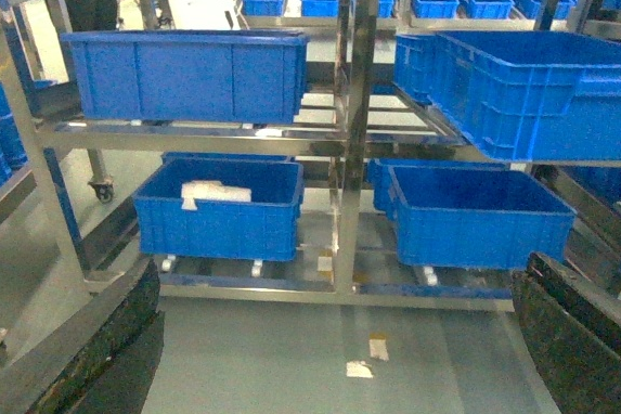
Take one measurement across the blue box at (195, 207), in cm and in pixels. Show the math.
Real size ≈ 41.8 cm
Opposite edges: (134, 205), (300, 212)
Size in the image = √((300 - 134)² + (212 - 205)²) = 166 px
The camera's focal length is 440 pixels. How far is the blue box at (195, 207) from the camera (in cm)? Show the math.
Depth = focal length × real size / size in the image = 440 × 41.8 / 166 = 110.8 cm
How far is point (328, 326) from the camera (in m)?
1.29
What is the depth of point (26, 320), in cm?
129.9
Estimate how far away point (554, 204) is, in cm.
115.8
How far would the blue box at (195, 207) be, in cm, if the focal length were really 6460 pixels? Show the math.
Depth = focal length × real size / size in the image = 6460 × 41.8 / 166 = 1626.7 cm
